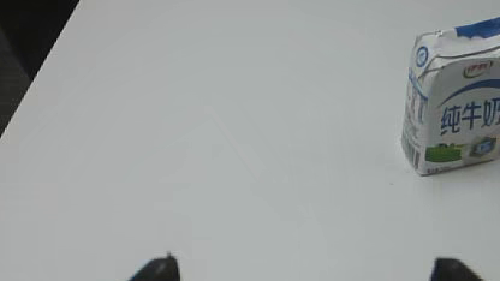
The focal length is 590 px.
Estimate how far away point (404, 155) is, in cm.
46.4
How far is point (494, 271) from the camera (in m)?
0.393
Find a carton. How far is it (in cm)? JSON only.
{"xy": [465, 70], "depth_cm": 38.3}
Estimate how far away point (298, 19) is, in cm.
58.9
